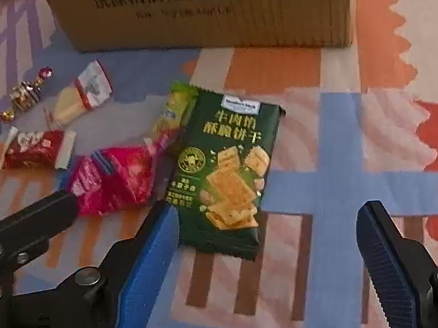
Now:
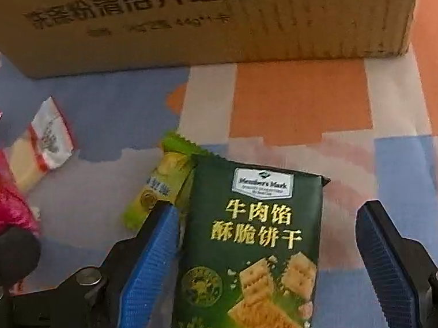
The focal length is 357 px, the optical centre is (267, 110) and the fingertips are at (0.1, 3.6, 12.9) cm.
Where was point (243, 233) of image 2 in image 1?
[224, 130]
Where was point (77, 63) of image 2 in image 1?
[121, 38]
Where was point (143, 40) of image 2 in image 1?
[173, 23]
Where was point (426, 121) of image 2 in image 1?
[358, 85]
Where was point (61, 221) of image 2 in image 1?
[94, 141]
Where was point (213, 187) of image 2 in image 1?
[208, 105]
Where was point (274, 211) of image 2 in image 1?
[245, 120]
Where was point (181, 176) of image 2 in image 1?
[185, 105]
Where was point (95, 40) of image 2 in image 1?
[139, 20]
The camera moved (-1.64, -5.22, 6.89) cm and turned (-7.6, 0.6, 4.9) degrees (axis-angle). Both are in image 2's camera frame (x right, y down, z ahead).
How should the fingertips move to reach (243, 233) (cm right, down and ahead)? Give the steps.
Same point in image 1: (224, 130)
Lens distortion: small
Corrected for the turn = (224, 130) rotated by (7.6, -0.6, -4.9) degrees = (220, 86)
Parallax in y = 86 - 233 = -147 px
Pixels from centre = 86 - 110 = -24 px
Depth = (focal length * move down - pixels from centre * move ahead) / parallax = (357 * (-5.22) - (-24) * 6.89) / (-147) = (-1863.54 - (-165.36)) / (-147) = -1698.18 / (-147) = 11.6 cm
Right of the camera: about -0.8 cm
Down from the camera: about 4.2 cm
Offset = (right, down, depth) - fingertips = (-0.8, 4.2, 11.6) - (0.1, 3.6, 12.9) = (-0.9, 0.6, -1.3) cm
Is that point where the fingertips would close? yes
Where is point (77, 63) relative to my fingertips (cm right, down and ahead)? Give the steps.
Same point in image 1: (121, 38)
Lens distortion: noticeable, but triangulation still works here
Corrected for the turn = (121, 38) rotated by (7.6, -0.6, -4.9) degrees = (104, 0)
Parallax in y = 0 - 63 = -63 px
Pixels from centre = 0 - 110 = -110 px
Depth = (focal length * move down - pixels from centre * move ahead) / parallax = (357 * (-5.22) - (-110) * 6.89) / (-63) = (-1863.54 - (-757.9)) / (-63) = -1105.64 / (-63) = 17.5 cm
Right of the camera: about -10.5 cm
Down from the camera: about -2.6 cm
Offset = (right, down, depth) - fingertips = (-10.5, -2.6, 17.5) - (0.1, 3.6, 12.9) = (-10.6, -6.2, 4.6) cm
Is that point where the fingertips would close? no
